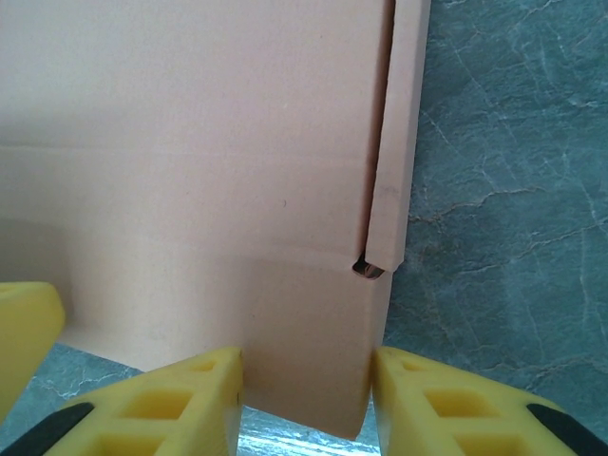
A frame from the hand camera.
I want to know how far the surface at x=249, y=204 is from the camera. (Unit: centimetres)
approx. 9.7 cm
How far is the surface at x=202, y=392 from where the picture was taken? (Unit: centimetres)
approx. 6.8 cm
What's the z-distance of the surface at x=474, y=213 from the camera? (Unit: centimetres)
approx. 11.4 cm
Compute the depth of the surface at x=416, y=249 in camera coordinates. (Unit: centimetres)
approx. 11.9 cm
Estimate the camera's range to the surface at x=187, y=140. (Unit: centimetres)
approx. 10.5 cm
Please tell me the depth of the surface at x=59, y=297 as seen from the camera. (Unit: centimetres)
approx. 11.1 cm
Calculate the distance from the surface at x=474, y=213 to the surface at x=249, y=204. (Unit: centimetres)
approx. 6.9 cm
